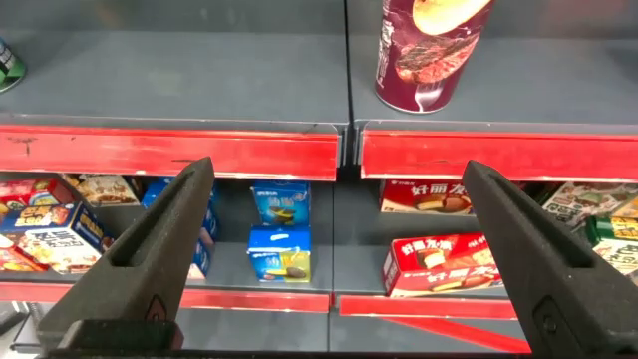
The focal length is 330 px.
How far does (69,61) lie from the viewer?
1.063 ft

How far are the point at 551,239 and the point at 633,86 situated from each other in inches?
12.41

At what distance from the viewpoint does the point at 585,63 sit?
310 millimetres

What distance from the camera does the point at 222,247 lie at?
62.6 cm

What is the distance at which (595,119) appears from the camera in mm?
265

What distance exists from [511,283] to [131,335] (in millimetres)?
97

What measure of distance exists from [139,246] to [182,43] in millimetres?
319

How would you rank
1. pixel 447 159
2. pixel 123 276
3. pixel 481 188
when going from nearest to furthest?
pixel 123 276, pixel 481 188, pixel 447 159

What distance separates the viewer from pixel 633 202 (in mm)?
551

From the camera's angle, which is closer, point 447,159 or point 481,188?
point 481,188

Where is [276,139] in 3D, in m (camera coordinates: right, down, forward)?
(-0.033, -0.032, 0.266)

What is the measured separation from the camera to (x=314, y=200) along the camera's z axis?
2.308 ft

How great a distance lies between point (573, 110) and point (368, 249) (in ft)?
1.42

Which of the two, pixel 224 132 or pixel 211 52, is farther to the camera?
pixel 211 52

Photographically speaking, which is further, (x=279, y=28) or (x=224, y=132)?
(x=279, y=28)

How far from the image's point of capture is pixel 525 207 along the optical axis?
0.10 m

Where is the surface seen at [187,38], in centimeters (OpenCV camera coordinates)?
(-13.9, -15.0, 34.7)

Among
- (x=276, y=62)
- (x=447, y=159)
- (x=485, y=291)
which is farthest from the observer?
(x=485, y=291)

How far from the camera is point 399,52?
23.7cm

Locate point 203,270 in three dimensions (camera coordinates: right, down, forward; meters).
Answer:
(-0.204, 0.165, 0.582)

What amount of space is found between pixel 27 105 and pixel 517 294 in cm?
37.6

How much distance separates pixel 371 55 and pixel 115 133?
9.53 inches

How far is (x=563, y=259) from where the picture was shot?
82mm
